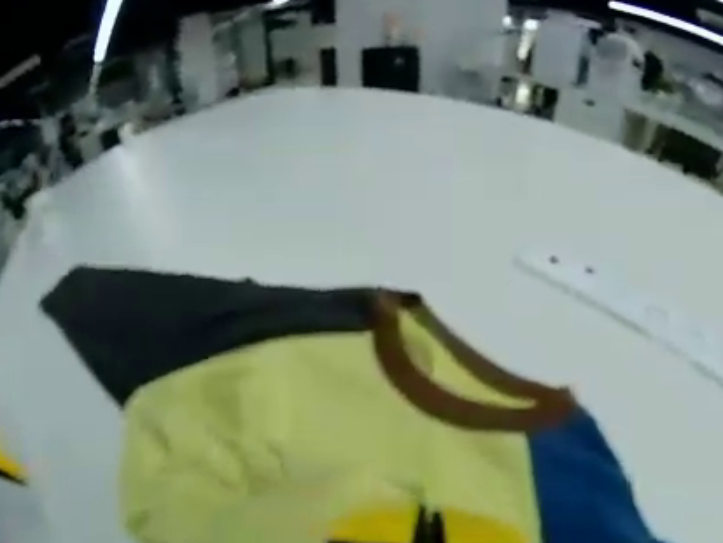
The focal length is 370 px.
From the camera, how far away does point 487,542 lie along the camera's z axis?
0.073 metres

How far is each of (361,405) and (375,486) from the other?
5.0cm

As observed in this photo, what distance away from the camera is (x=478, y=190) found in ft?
1.419

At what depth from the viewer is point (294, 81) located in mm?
4710

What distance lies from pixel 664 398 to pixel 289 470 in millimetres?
242

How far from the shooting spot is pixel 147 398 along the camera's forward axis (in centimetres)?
20.8

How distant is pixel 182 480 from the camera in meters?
0.156

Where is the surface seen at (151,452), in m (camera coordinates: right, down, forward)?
(-0.129, 0.097, 0.172)

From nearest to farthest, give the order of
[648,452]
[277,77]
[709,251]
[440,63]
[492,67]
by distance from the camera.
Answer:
1. [648,452]
2. [709,251]
3. [492,67]
4. [440,63]
5. [277,77]

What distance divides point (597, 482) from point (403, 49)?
8.713ft

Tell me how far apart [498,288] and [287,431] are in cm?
19.1

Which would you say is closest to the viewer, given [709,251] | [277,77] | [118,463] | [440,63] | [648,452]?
[648,452]

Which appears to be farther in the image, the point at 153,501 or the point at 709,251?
the point at 709,251

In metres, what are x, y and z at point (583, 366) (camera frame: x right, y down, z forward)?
(0.147, 0.060, 0.205)

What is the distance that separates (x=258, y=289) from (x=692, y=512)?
347 mm

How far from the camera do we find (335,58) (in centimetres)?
284.2

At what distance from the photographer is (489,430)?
16.9cm

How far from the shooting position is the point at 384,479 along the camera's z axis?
15.7 cm

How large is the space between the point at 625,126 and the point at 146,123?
219.54 inches

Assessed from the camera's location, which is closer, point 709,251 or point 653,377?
point 653,377

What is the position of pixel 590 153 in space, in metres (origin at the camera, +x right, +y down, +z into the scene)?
(0.426, -0.251, 0.586)

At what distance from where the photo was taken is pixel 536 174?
0.477 m

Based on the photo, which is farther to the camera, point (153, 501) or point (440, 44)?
point (440, 44)
